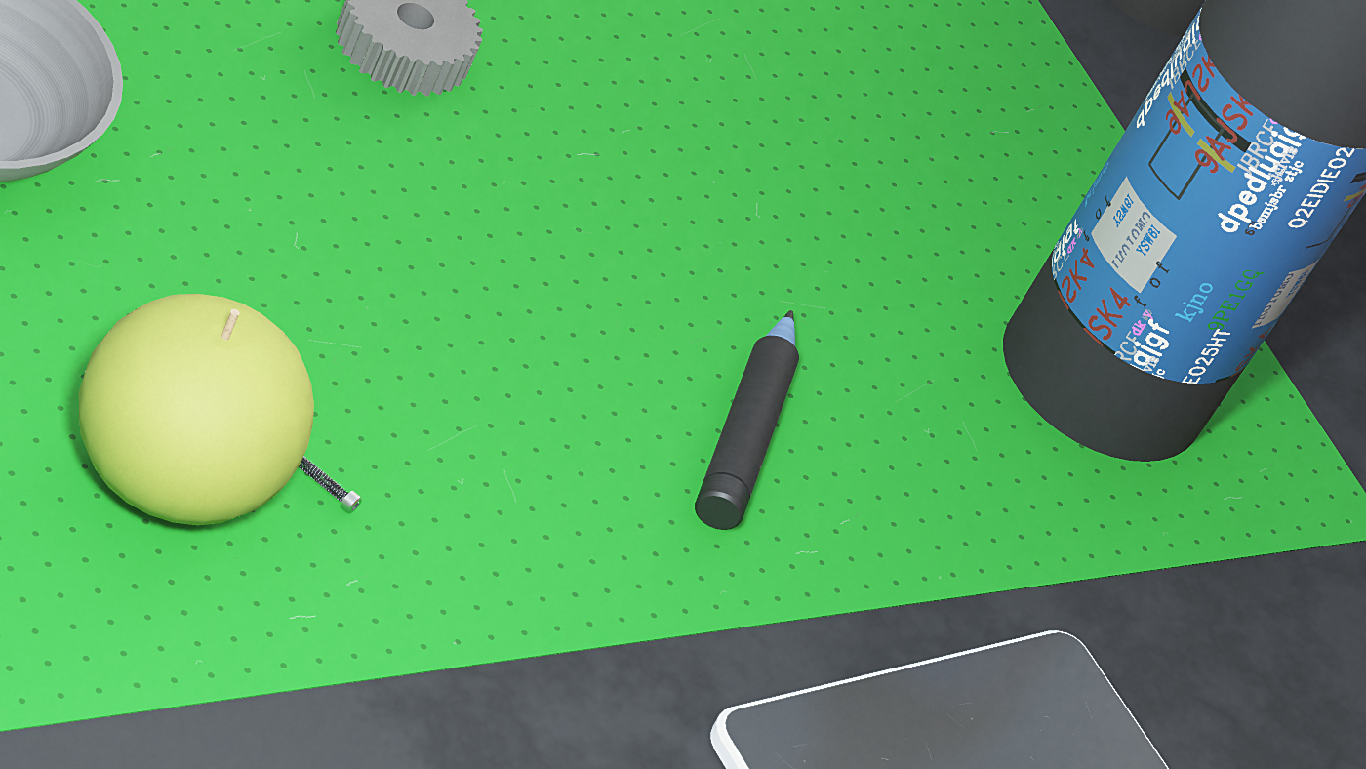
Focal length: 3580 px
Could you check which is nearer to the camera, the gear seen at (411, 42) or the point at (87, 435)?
the point at (87, 435)
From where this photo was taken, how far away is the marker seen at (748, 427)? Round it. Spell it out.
forty-four inches
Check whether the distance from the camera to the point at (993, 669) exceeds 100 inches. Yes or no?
no
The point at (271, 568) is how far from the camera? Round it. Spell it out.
forty-one inches
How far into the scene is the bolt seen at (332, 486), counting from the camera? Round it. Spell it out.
forty-two inches
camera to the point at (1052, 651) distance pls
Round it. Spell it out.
forty-four inches
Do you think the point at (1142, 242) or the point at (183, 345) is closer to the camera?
the point at (183, 345)
